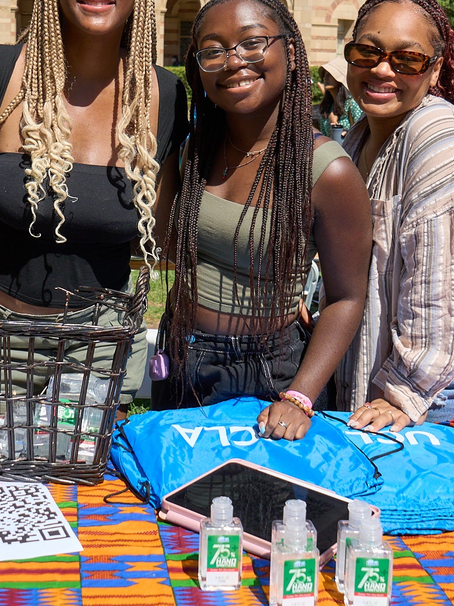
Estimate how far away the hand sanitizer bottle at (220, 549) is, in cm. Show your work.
Endpoints: (222, 496), (218, 590)
True span ≈ 16.4 cm
Span in the image = sqrt((222 - 218)^2 + (590 - 496)^2) = 94 px
Focal length ≈ 890 px
Distance from the camera = focal length * true span / span in the image = 890 * 16.4 / 94 = 155.3 cm
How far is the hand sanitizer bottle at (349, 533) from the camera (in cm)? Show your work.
Endpoints: (367, 502), (336, 587)
True span ≈ 15.4 cm
Span in the image = sqrt((367 - 336)^2 + (587 - 502)^2) = 90 px
Distance from the camera = focal length * true span / span in the image = 890 * 15.4 / 90 = 152.3 cm
